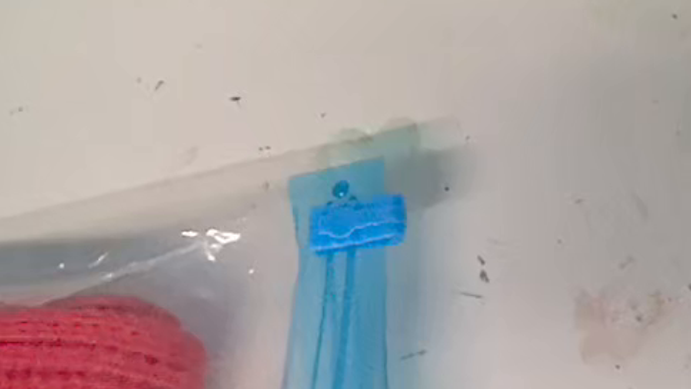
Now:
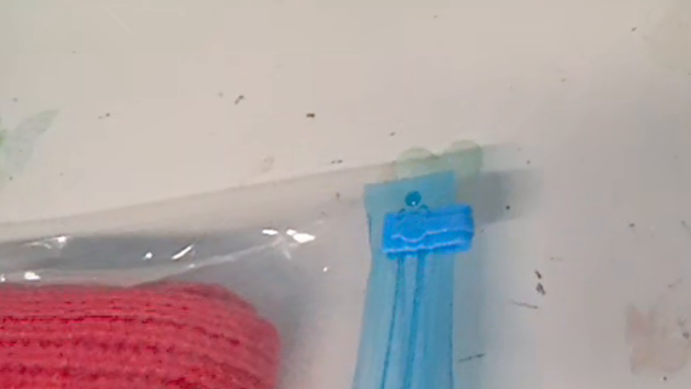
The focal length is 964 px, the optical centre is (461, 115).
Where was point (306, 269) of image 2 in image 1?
[231, 272]
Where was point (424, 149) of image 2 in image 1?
[357, 130]
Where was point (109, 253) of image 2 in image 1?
[26, 262]
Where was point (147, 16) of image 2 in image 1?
out of view
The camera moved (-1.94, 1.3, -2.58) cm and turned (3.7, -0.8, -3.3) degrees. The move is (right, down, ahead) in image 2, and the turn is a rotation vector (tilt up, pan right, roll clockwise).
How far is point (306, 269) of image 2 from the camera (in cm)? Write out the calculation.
Match in image 1: (231, 272)
Lens distortion: small, but non-square pixels can throw off triangulation
Depth by eye ≈ 35.7 cm
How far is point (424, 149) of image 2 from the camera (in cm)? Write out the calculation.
Match in image 1: (357, 130)
Lens distortion: small
Corrected for the turn = (357, 130) rotated by (-3.7, 0.8, 3.3) degrees = (368, 187)
Disparity in x = 368 − 424 = -56 px
Pixels from centre = 368 − 461 = -93 px
Depth = (focal length × move right − pixels from centre × move ahead) / disparity = (964 × (-1.94) − (-93) × (-2.58)) / (-56) = (-1870.16 − 239.94) / (-56) = -2110.1 / (-56) = 37.7 cm
